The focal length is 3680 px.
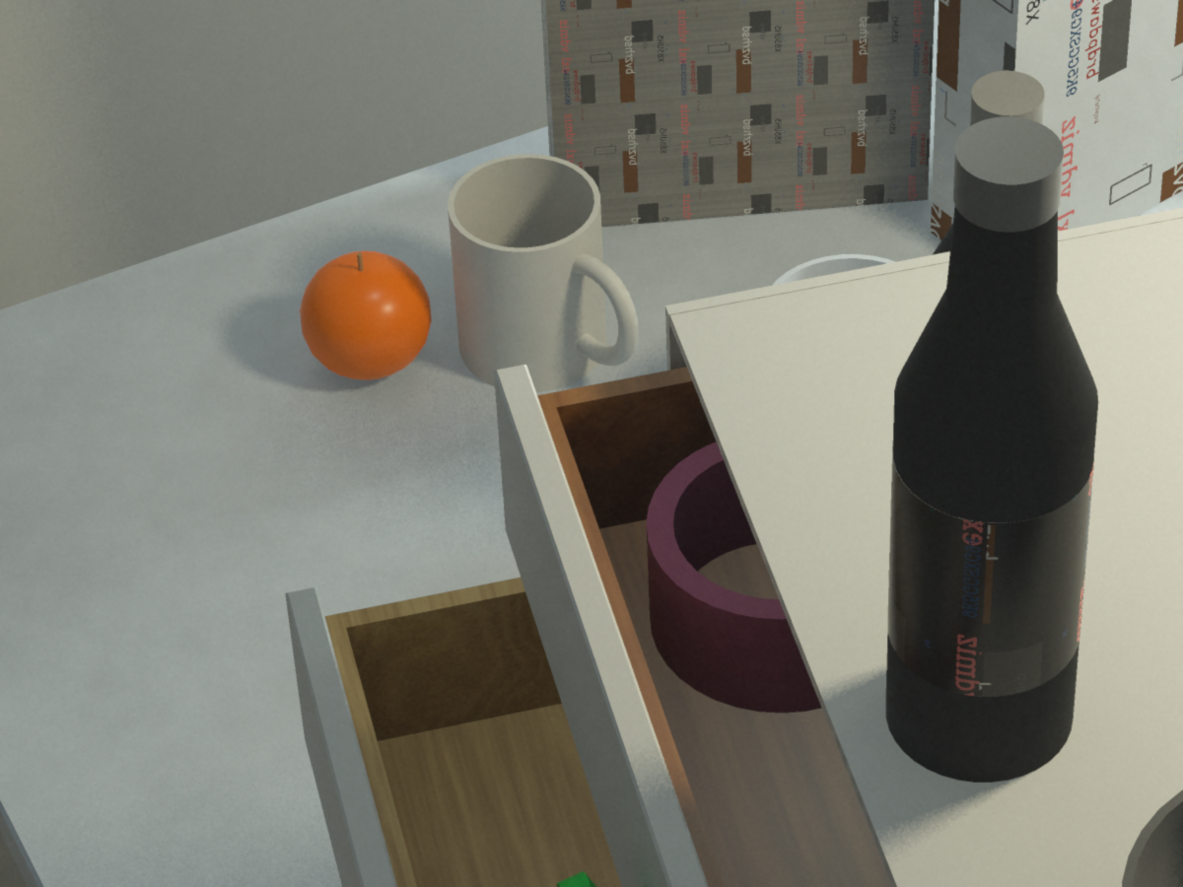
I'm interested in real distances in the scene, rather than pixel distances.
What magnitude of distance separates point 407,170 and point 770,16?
49.8cm

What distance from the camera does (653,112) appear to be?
188.2cm

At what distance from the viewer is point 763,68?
1869mm

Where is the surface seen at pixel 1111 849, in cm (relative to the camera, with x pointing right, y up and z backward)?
(16.1, -12.5, -113.7)

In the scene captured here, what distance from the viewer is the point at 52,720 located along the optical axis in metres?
1.691

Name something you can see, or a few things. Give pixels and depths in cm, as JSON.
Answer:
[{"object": "bottle", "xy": [992, 480], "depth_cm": 106.8}]

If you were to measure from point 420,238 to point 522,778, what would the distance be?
58.0 centimetres

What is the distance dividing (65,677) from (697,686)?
1.614 feet

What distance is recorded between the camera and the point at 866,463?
1.266 meters

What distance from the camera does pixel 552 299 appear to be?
1.802m

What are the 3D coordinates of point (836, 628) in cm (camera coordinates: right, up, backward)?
(8.0, -6.1, -121.0)

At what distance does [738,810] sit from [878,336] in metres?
0.178

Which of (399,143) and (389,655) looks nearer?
(389,655)

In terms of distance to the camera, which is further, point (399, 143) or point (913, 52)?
point (399, 143)

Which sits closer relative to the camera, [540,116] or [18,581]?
[18,581]

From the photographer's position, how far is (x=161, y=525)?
178.2cm

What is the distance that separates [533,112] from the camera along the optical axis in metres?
2.316

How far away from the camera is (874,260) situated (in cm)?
176.0
